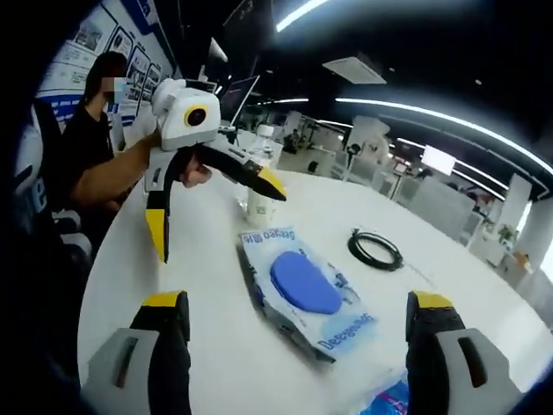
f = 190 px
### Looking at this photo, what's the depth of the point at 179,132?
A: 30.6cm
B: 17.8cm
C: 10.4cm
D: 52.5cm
B

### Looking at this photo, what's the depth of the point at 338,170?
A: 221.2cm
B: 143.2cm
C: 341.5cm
C

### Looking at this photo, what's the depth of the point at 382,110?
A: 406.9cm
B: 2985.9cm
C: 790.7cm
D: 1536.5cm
A

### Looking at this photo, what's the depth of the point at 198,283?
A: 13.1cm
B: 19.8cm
B

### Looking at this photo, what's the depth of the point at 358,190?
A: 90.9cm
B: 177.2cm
A

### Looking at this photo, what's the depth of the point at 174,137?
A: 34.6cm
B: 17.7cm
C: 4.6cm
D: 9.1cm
B

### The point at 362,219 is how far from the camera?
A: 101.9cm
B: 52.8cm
B

